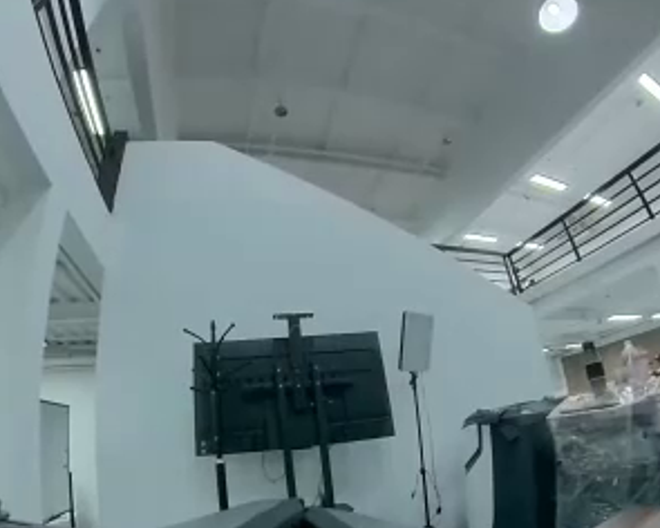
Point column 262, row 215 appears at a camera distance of 2.61 m.
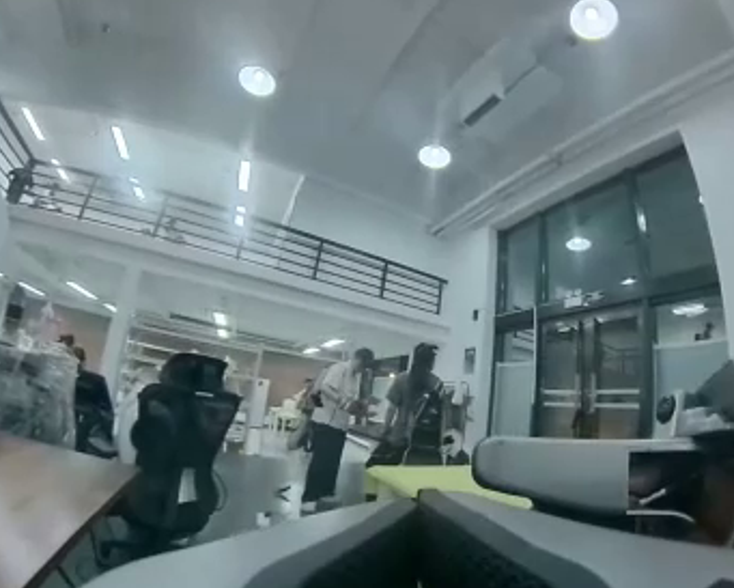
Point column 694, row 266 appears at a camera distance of 2.43 m.
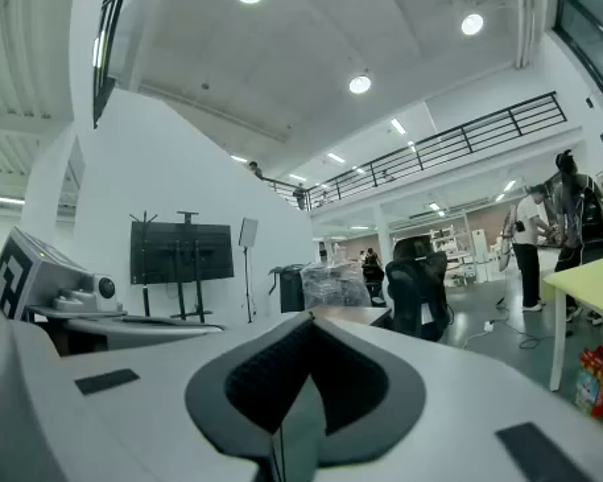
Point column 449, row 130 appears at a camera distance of 3.43 m.
